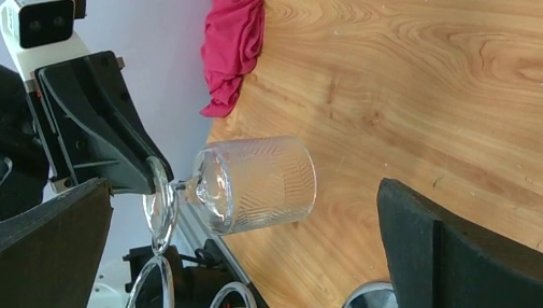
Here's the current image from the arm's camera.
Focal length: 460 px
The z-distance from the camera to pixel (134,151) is 13 in.
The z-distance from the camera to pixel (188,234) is 33 in.
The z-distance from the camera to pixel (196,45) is 34 in.
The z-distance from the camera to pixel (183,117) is 36 in.
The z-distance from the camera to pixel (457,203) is 16 in.
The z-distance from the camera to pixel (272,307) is 24 in.
